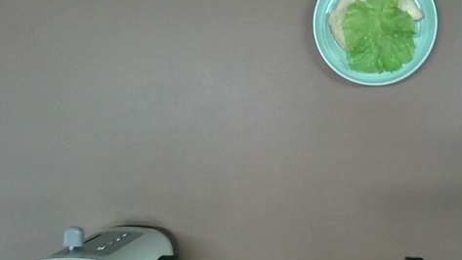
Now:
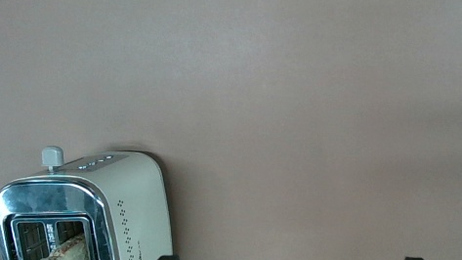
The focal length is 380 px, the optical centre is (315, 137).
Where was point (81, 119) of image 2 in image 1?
[101, 194]
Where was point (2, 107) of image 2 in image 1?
[29, 179]
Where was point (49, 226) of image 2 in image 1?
out of view
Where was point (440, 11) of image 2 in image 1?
[440, 110]
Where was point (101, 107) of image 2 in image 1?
[121, 183]
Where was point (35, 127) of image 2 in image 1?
[57, 199]
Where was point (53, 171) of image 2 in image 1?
[73, 252]
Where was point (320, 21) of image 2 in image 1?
[330, 115]
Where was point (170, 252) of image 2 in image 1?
out of view
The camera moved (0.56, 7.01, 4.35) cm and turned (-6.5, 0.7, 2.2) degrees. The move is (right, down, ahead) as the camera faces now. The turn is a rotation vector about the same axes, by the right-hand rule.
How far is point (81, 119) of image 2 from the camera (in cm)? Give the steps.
Same point in image 1: (101, 194)
Lens distortion: small
Without the rotation = (101, 194) rotated by (6.5, -0.7, -2.2) degrees = (99, 159)
Shift in y = 159 − 119 = 40 px
Pixels from centre = 159 − 137 = 22 px
Depth = (focal length × move down − pixels from centre × move ahead) ÷ shift = (380 × 7.01 − 22 × 4.35) ÷ 40 = (2663.8 − 95.7) ÷ 40 = 2568.1 ÷ 40 = 64.2 cm
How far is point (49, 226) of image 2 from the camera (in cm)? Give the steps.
Same point in image 1: out of view, so can't triangulate
Depth by eye ≈ 48.5 cm
